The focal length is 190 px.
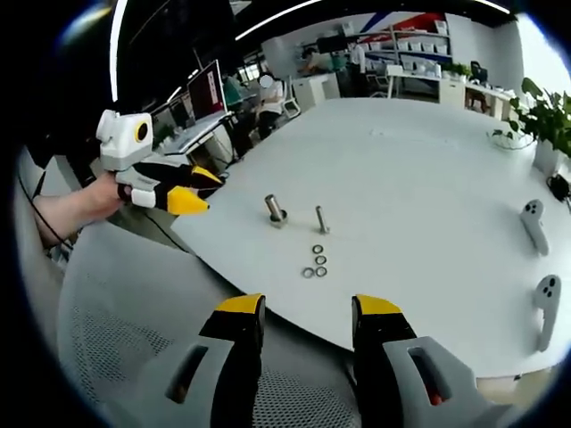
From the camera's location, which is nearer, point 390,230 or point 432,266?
point 432,266

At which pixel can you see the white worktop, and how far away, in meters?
(401,168), 0.383 meters

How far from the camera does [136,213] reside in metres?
2.735

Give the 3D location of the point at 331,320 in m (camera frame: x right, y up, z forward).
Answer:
(0.044, -0.135, 0.215)

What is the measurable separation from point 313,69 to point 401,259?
14.766ft

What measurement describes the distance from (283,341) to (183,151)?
0.644 metres

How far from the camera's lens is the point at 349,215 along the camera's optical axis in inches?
13.18

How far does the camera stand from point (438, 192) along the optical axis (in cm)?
30.4

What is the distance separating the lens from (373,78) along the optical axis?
314.5 cm

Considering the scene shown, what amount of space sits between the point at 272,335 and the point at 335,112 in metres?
0.921

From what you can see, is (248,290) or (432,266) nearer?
(432,266)

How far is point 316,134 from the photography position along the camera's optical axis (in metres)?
0.655

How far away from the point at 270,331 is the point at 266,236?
180mm

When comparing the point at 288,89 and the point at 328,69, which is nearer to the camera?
the point at 288,89

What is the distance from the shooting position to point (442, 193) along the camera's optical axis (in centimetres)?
29.7

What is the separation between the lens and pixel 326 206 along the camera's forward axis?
14.48 inches

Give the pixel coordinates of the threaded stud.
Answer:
(319, 218)

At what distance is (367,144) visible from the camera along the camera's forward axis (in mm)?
504

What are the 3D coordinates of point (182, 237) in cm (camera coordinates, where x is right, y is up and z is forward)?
(-31.1, -5.9, 44.2)
